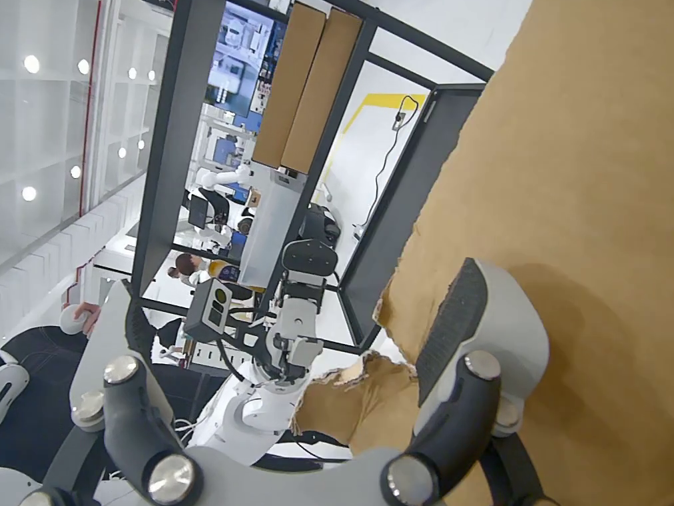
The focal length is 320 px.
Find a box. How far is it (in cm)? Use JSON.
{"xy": [306, 23], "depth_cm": 55.7}
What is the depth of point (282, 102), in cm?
61.4
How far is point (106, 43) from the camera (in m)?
4.524
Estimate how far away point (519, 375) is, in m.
0.080
